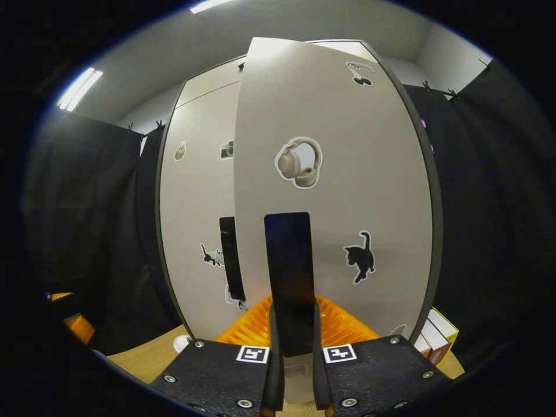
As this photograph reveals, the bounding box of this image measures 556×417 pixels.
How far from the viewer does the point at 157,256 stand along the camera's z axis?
2.934ft

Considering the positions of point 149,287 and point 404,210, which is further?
point 149,287

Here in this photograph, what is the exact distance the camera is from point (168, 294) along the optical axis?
0.861 meters

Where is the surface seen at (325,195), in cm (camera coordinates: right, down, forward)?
(3.8, -1.2, 14.7)

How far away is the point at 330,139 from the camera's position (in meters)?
0.147

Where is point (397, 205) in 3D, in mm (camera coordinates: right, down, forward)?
(102, -3, 136)

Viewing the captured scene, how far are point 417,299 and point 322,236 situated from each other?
0.130 metres

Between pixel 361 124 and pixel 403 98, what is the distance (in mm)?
78

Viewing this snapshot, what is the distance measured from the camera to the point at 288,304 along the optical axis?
0.117m

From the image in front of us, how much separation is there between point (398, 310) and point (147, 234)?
1.188 meters

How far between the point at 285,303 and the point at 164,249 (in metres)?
0.245

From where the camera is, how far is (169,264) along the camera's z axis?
0.258m

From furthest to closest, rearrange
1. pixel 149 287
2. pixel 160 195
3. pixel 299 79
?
pixel 149 287 > pixel 160 195 > pixel 299 79

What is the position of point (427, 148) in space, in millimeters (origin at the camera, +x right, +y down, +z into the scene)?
(143, -69, 128)

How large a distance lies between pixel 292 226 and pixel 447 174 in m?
0.897

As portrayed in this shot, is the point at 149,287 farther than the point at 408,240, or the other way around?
the point at 149,287

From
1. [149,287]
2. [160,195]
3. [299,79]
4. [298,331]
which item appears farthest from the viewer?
[149,287]

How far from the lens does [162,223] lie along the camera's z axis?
0.869 ft

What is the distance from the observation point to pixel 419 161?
5.17 inches

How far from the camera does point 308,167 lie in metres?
0.150

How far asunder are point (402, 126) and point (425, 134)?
1.07 inches

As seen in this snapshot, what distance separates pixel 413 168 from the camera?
13.3 cm

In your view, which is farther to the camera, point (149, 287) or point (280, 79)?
point (149, 287)
